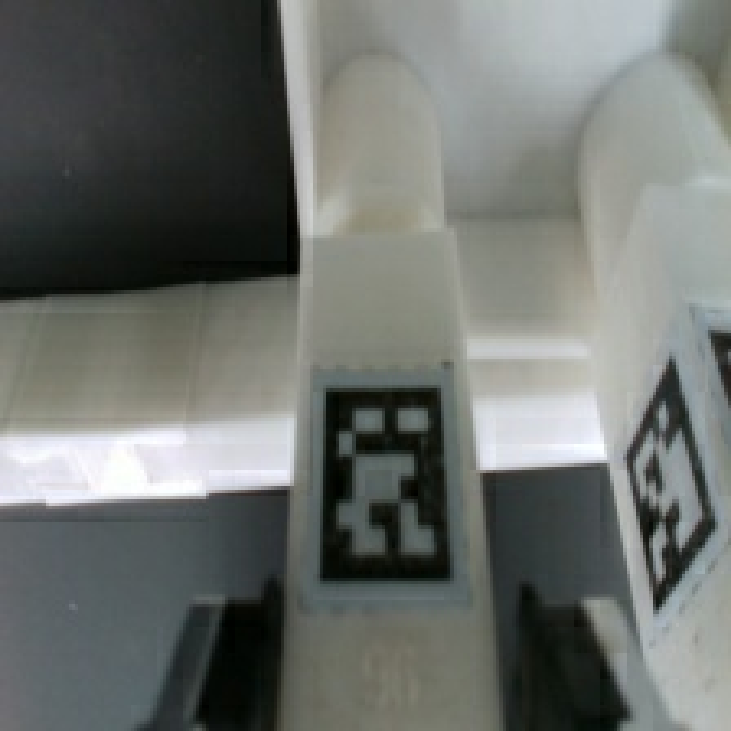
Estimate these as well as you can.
camera proximity point (595, 321) vs point (396, 481): point (396, 481)
point (344, 197) z distance from camera (mm): 120
sensor-to-point (494, 262) distance (mm): 149
nearer item, point (308, 546) vs point (226, 60): point (308, 546)
